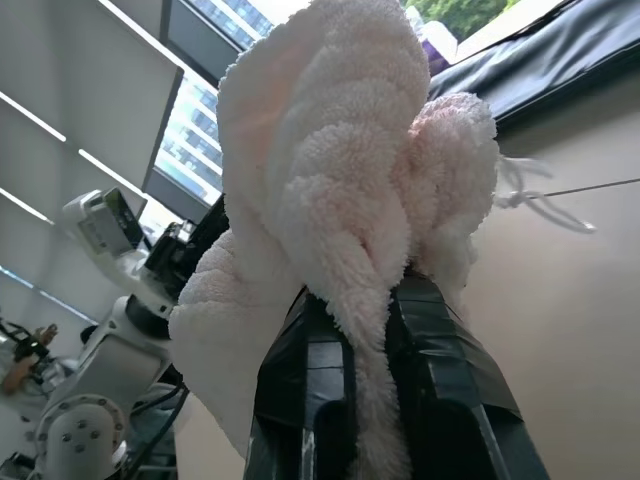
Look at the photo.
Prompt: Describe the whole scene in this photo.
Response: A black gripper is holding a fluffy, pale pink piece of fabric close to the camera. A white and black robot arm stands on the left, and a pale surface is on the right. Windows and strips of light can be seen in the tilted background.

Prompt: What is the depth value of the spot at pixel 70,443? Measure in cm.
Response: 26.2 centimetres

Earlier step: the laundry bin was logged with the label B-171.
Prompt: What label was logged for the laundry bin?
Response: The laundry bin was logged with the label B-171.

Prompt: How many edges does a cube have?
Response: A cube has 12 edges.

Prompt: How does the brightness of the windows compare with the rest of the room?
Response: The windows are much brighter than most of the room.

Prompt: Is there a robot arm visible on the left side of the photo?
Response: Yes, a white and black robot arm is visible on the left.

Prompt: Give me the depth of the point located at 330,210. Measure in cm.
Response: 6.7 centimetres

